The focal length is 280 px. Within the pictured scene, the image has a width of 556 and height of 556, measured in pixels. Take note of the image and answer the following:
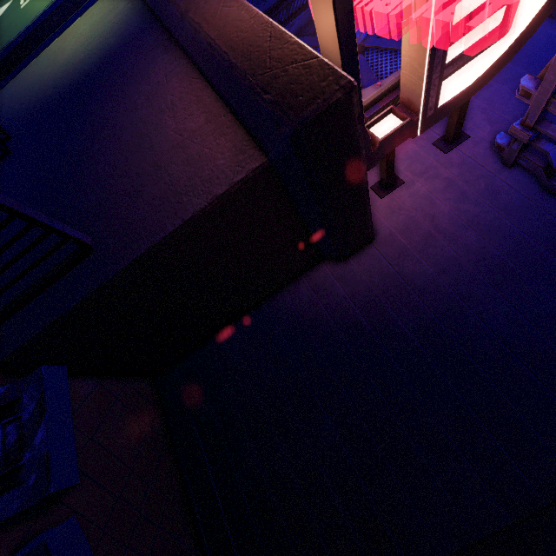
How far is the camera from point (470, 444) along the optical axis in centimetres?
406

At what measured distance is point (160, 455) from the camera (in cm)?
532

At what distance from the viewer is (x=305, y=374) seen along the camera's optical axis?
521cm

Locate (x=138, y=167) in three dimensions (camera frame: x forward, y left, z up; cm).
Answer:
(408, 205, 162)

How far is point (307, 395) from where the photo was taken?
16.6 ft

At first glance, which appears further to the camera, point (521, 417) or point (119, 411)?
point (119, 411)

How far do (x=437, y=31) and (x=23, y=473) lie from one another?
6937mm

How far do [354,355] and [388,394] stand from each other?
807mm

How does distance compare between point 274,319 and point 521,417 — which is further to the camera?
point 274,319

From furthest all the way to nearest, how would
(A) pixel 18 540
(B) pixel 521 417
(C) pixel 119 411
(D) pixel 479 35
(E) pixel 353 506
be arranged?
1. (C) pixel 119 411
2. (E) pixel 353 506
3. (B) pixel 521 417
4. (D) pixel 479 35
5. (A) pixel 18 540

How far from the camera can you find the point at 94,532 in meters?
3.74

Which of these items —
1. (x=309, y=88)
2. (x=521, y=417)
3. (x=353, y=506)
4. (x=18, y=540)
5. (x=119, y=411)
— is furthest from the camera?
(x=119, y=411)

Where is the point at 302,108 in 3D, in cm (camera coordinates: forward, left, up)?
(274, -24, 168)

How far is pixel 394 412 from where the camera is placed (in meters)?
4.52

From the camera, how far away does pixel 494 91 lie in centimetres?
572

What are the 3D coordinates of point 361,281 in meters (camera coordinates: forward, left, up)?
(5.40, -1.63, -0.08)

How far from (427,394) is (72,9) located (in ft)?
33.6

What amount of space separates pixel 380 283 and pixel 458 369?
1835 mm

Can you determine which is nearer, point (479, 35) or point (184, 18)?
point (479, 35)

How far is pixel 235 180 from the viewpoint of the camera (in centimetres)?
329

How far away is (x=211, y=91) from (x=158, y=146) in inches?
43.7

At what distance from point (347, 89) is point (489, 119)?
189 inches

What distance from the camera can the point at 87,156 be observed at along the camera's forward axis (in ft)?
15.5
